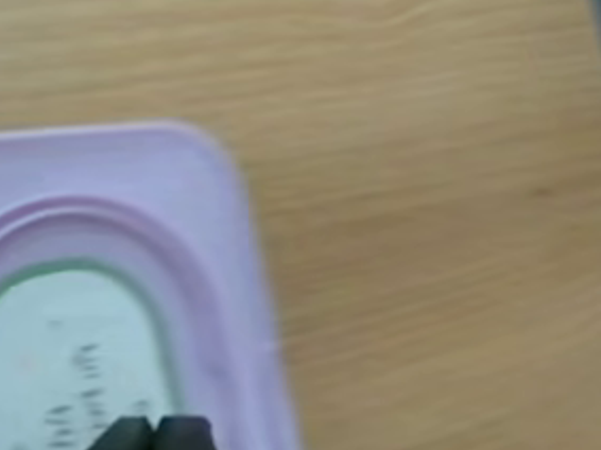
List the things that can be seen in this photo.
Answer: A light purple object with a rounded corner and a pale printed area, a wooden surface, and dark gripper tips at the bottom edge.
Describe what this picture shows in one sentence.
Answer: A blurry close-up shows part of a light purple object with a curved raised rim and a pale printed area, on a light brown wood-grain surface.
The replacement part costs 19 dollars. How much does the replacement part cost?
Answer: 19 dollars
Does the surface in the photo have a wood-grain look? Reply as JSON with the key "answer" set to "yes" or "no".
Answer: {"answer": "yes"}
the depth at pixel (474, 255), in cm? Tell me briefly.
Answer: About 24.7 cm from the camera.
